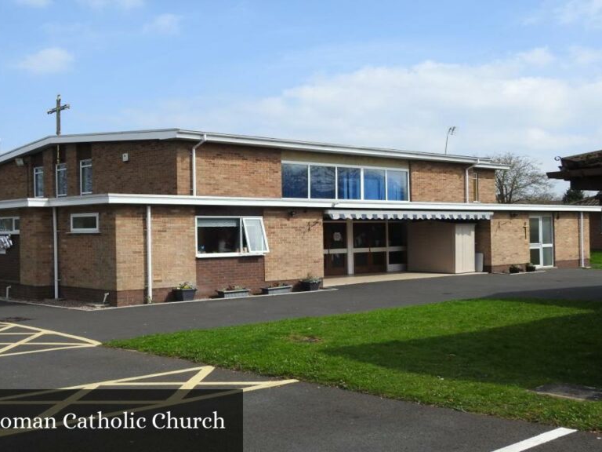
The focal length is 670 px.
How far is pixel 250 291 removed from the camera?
18.4 meters

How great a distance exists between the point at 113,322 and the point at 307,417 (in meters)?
7.64

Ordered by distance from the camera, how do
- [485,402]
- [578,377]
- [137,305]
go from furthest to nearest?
1. [137,305]
2. [578,377]
3. [485,402]

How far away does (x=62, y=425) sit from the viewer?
19.4 feet

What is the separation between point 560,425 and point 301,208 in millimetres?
14400

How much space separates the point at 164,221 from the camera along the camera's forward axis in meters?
16.8

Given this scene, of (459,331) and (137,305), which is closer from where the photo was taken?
(459,331)

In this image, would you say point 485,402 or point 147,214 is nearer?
point 485,402

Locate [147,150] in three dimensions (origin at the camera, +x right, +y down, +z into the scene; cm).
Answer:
(-461, -227, 1995)

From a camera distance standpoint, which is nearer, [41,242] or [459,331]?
[459,331]

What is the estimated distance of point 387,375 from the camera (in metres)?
7.73

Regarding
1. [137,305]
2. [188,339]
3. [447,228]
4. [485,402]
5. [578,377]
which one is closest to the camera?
[485,402]

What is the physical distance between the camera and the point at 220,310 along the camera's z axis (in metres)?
14.9

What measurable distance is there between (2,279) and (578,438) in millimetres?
17132

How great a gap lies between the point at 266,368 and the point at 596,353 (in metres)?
4.53

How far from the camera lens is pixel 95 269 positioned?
54.2ft

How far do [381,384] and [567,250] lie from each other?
23566 mm

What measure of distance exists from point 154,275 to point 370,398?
10587mm

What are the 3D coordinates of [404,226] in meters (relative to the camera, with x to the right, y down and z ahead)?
(4.10, 0.02, 26.95)

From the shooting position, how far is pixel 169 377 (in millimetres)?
7963

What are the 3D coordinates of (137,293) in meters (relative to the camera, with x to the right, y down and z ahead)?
(-4.01, 1.66, 16.26)

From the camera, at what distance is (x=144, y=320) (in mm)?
13230

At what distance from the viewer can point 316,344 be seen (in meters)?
9.72
